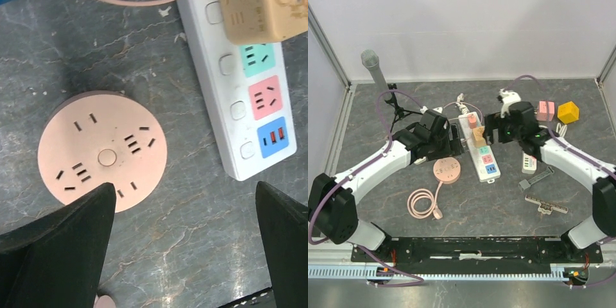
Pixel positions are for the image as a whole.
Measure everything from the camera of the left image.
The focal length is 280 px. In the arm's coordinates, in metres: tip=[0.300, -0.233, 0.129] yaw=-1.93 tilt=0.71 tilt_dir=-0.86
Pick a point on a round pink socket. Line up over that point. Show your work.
Round pink socket: pixel (102, 151)
Going straight down, the gripper lands at: (143, 150)
Error right in the picture ≈ -0.033 m
Error up in the picture ≈ 0.003 m
Picture right, in the arm's axes = (cos(yaw), sin(yaw)) = (cos(-1.93), sin(-1.93)) = (-0.352, -0.936)
Picture up, in the arm's axes = (-sin(yaw), cos(yaw)) = (0.936, -0.352)
Move = error right × picture right + error up × picture up = -0.033 × (-0.352, -0.936) + 0.003 × (0.936, -0.352) = (0.014, 0.030) m
New position = tip + move = (0.300, -0.233) + (0.014, 0.030) = (0.314, -0.203) m
Distance to move = √(0.014² + 0.030²) = 0.033 m
Lined up before the move (within 0.02 m)? 0.033 ≥ 0.02, so no
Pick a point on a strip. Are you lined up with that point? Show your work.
Strip: pixel (210, 84)
Going straight down, the gripper lands at: (143, 150)
Error right in the picture ≈ 0.061 m
Error up in the picture ≈ 0.052 m
Picture right, in the arm's axes = (cos(yaw), sin(yaw)) = (cos(-1.93), sin(-1.93)) = (-0.352, -0.936)
Picture up, in the arm's axes = (-sin(yaw), cos(yaw)) = (0.936, -0.352)
Move = error right × picture right + error up × picture up = 0.061 × (-0.352, -0.936) + 0.052 × (0.936, -0.352) = (0.027, -0.075) m
New position = tip + move = (0.300, -0.233) + (0.027, -0.075) = (0.327, -0.308) m
Distance to move = √(0.027² + (-0.075)²) = 0.080 m
Lined up (within 0.02 m)? 0.080 ≥ 0.02, so no
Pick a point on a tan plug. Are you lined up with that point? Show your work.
Tan plug: pixel (274, 15)
Going straight down, the gripper lands at: (143, 150)
Error right in the picture ≈ 0.072 m
Error up in the picture ≈ 0.095 m
Picture right, in the arm's axes = (cos(yaw), sin(yaw)) = (cos(-1.93), sin(-1.93)) = (-0.352, -0.936)
Picture up, in the arm's axes = (-sin(yaw), cos(yaw)) = (0.936, -0.352)
Move = error right × picture right + error up × picture up = 0.072 × (-0.352, -0.936) + 0.095 × (0.936, -0.352) = (0.064, -0.101) m
New position = tip + move = (0.300, -0.233) + (0.064, -0.101) = (0.364, -0.334) m
Distance to move = √(0.064² + (-0.101)²) = 0.120 m
Lined up (within 0.02 m)? 0.120 ≥ 0.02, so no
